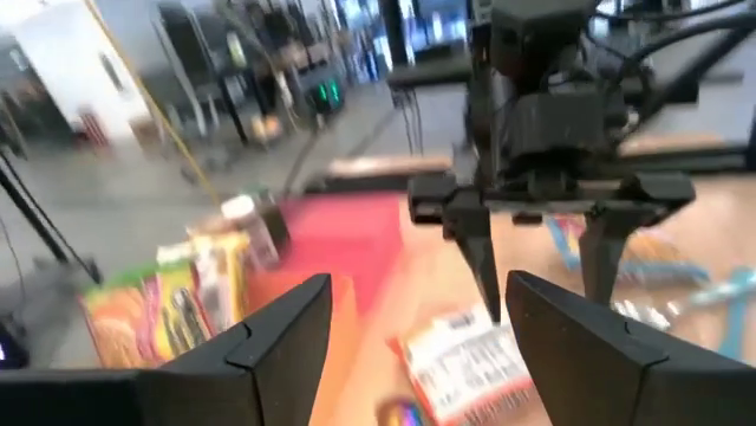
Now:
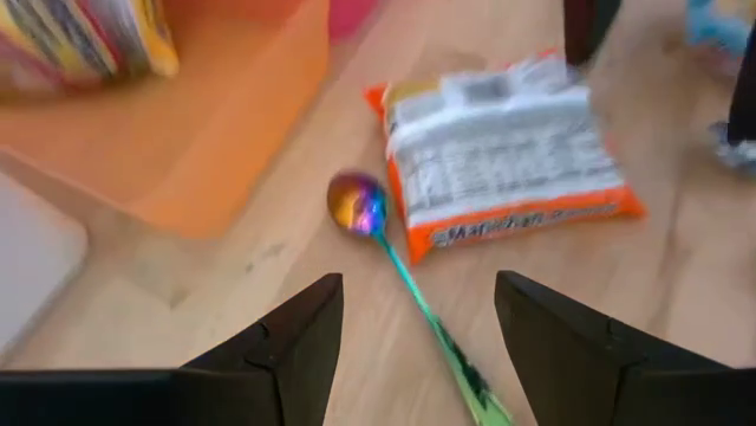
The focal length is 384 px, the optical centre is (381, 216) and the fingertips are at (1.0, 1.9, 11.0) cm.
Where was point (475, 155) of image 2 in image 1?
[467, 362]
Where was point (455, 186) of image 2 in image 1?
[461, 384]
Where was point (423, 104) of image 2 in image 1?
[426, 339]
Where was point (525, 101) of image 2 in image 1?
[486, 323]
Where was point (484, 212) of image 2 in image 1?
[487, 396]
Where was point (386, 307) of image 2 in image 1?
out of view
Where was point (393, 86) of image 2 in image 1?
[404, 333]
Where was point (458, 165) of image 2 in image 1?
[459, 370]
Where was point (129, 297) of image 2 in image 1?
out of view
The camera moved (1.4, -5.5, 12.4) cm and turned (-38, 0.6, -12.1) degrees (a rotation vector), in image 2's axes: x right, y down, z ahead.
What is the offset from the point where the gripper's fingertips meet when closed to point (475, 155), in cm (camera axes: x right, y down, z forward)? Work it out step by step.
Same point in image 1: (467, 362)
Lens distortion: small
With the camera's turn undone = (467, 362) rotated by (38, -0.6, 12.1) degrees = (456, 113)
Parallax in y = 113 - 155 = -42 px
Pixels from centre = 113 - 216 = -103 px
Depth = (focal length * move down - pixels from centre * move ahead) / parallax = (384 * (-5.5) - (-103) * 12.4) / (-42) = (-2112 - (-1277.2)) / (-42) = -834.8 / (-42) = 19.9 cm
Right of the camera = (x - centre x) * depth / focal length = (475 - 381) * 19.9 / 384 = 4.9 cm
Down from the camera = (y - centre y) * depth / focal length = (155 - 216) * 19.9 / 384 = -3.2 cm
From the fingertips = (right, down, depth) - fingertips = (4.9, -3.2, 19.9) - (1.0, 1.9, 11.0) = (3.9, -5.1, 8.9) cm
Between the fingers? no
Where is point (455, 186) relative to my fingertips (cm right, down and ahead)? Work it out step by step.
Same point in image 1: (461, 384)
Lens distortion: small
With the camera's turn undone = (461, 384) rotated by (38, -0.6, 12.1) degrees = (444, 131)
Parallax in y = 131 - 186 = -55 px
Pixels from centre = 131 - 216 = -85 px
Depth = (focal length * move down - pixels from centre * move ahead) / parallax = (384 * (-5.5) - (-85) * 12.4) / (-55) = (-2112 - (-1054)) / (-55) = -1058 / (-55) = 19.2 cm
Right of the camera = (x - centre x) * depth / focal length = (455 - 381) * 19.2 / 384 = 3.7 cm
Down from the camera = (y - centre y) * depth / focal length = (186 - 216) * 19.2 / 384 = -1.5 cm
From the fingertips = (right, down, depth) - fingertips = (3.7, -1.5, 19.2) - (1.0, 1.9, 11.0) = (2.7, -3.4, 8.2) cm
Between the fingers? no
